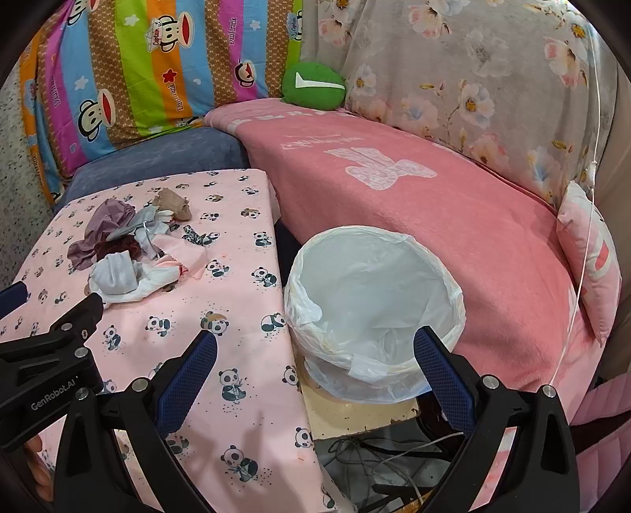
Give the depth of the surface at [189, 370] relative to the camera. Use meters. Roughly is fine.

0.08 meters

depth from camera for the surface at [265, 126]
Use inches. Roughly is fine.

29 inches

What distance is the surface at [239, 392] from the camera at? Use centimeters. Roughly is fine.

21 centimeters

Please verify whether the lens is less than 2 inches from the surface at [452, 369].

nope

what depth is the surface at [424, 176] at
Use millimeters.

544 millimeters

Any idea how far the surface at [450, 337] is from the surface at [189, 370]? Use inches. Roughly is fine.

11 inches

